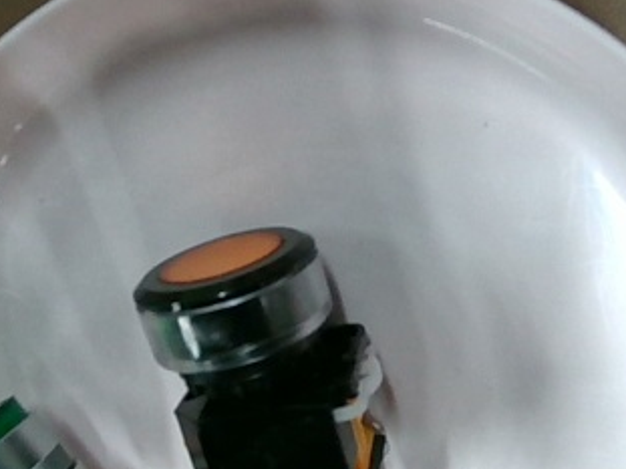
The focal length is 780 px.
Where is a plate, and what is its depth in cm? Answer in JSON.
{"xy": [564, 226], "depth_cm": 15.1}
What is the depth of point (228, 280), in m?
0.133
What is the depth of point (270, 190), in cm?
15.8
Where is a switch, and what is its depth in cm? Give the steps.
Location: (242, 347)
Edges: (183, 442), (374, 393)
Span in pixels = sqrt((374 - 183)^2 + (442 - 393)^2) = 197 px
Physical span: about 3.7 cm
Depth = focal length * physical span / span in pixels = 780 * 3.7 / 197 = 14.6 cm
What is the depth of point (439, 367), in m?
0.163
